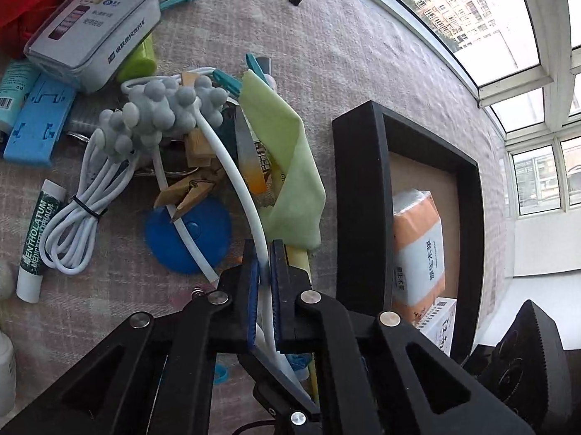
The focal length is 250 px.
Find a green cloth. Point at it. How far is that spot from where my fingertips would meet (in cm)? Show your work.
Where the fingertips would meet: pixel (264, 246), depth ≈ 13.1 cm
Green cloth: pixel (293, 220), depth ≈ 12.9 cm
Ahead = object depth - fingertip depth = 12.9 - 13.1 = -0.2 cm
Right of the fingertips ≈ 1.5 cm
Down from the fingertips ≈ -1.4 cm
Total distance = √(ahead² + right² + down²) = √((-0.2)² + 1.5² + (-1.4)²) = 2.1 cm
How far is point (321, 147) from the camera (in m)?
0.20
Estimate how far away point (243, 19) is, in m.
0.19
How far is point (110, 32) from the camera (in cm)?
9.1
